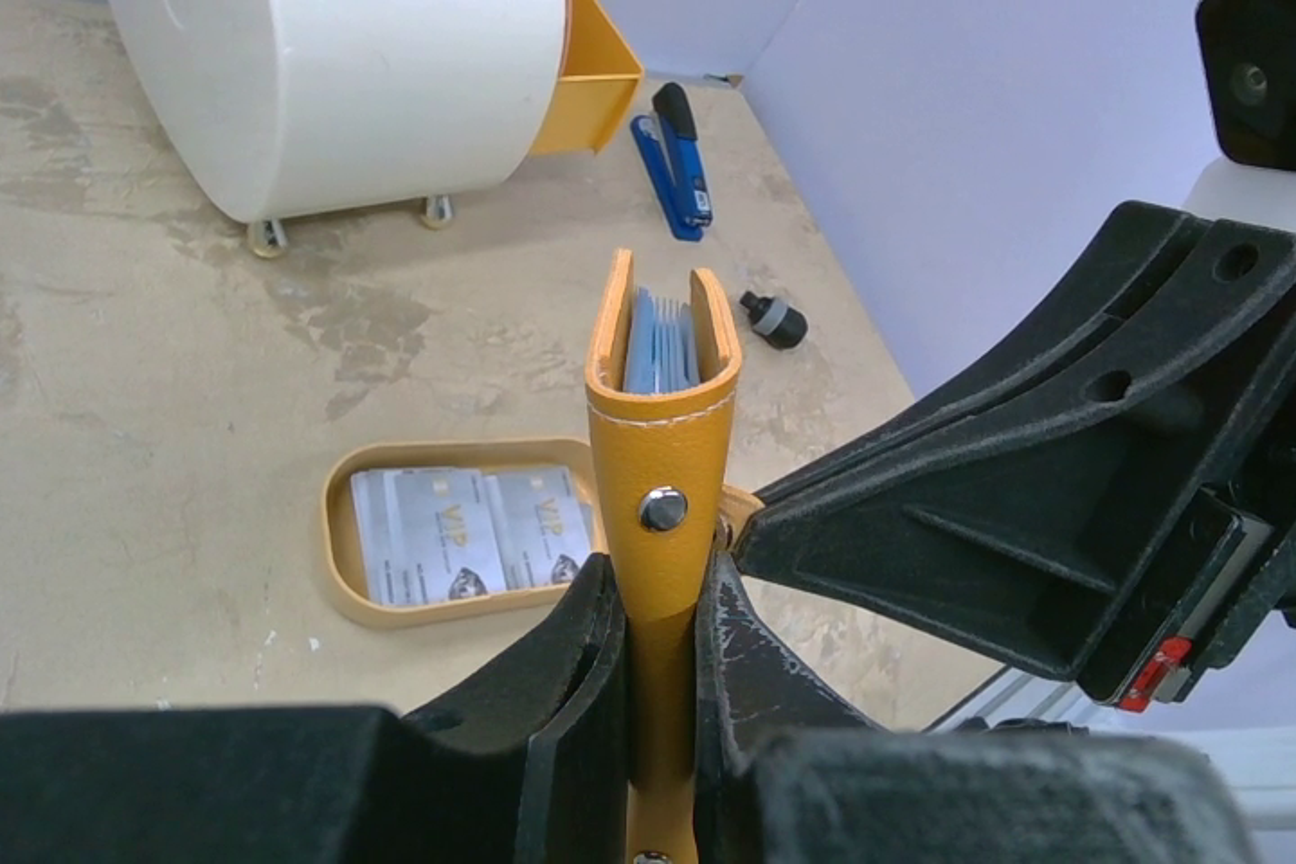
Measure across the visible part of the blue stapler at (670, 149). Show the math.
Real size ≈ 14.7 cm
Edge pixels: (653, 98), (700, 238)
Size in pixels = sqrt((700 - 653)^2 + (238 - 98)^2) = 148 px
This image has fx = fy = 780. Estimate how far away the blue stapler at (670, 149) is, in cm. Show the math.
Distance = focal length * real size / size in pixels = 780 * 14.7 / 148 = 77.5 cm
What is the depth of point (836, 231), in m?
0.90
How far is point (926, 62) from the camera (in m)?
0.79
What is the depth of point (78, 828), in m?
0.03
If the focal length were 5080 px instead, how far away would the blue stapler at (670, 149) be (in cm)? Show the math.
Distance = focal length * real size / size in pixels = 5080 * 14.7 / 148 = 504.6 cm
